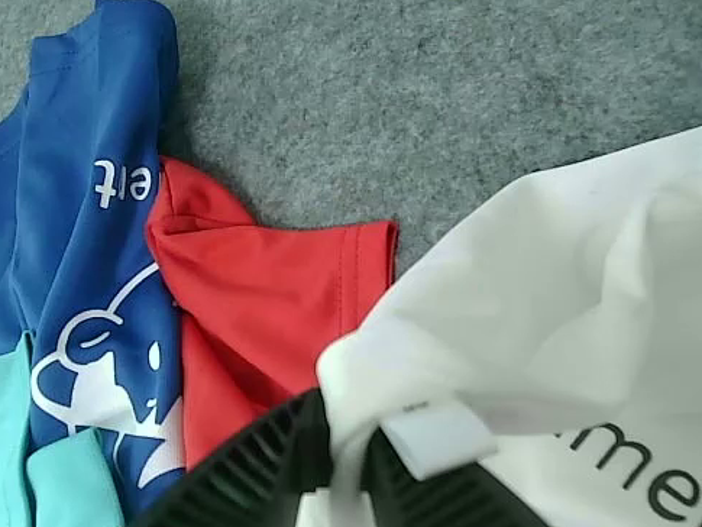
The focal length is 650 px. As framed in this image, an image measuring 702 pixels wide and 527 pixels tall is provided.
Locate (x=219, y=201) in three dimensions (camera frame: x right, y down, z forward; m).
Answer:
(-0.053, -0.024, 0.265)

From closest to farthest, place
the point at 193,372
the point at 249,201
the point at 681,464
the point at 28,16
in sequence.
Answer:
the point at 681,464 < the point at 193,372 < the point at 249,201 < the point at 28,16

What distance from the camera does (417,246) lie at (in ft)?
0.762

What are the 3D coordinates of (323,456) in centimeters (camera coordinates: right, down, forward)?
(-0.5, 3.5, 11.8)

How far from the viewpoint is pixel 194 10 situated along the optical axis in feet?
1.051

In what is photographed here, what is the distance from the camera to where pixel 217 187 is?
0.268 metres

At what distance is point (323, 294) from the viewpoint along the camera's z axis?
234 mm

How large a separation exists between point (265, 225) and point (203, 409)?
0.261 feet

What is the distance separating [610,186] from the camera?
0.179 meters

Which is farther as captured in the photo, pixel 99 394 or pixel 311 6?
pixel 311 6

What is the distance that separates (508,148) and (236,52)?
14.0 cm

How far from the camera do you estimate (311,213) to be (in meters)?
0.258

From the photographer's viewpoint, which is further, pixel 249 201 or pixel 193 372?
pixel 249 201

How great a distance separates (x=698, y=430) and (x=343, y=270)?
0.125m

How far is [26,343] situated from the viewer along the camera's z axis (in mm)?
264

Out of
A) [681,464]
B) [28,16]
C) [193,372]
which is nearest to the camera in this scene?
[681,464]

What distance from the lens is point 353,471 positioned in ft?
0.399

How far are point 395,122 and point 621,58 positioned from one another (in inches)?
3.19

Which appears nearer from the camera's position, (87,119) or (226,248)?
(226,248)

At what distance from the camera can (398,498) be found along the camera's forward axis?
99mm

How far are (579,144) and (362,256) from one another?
8.2 centimetres

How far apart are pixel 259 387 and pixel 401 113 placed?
0.376 feet

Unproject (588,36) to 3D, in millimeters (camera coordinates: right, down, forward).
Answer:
(80, -76, 221)
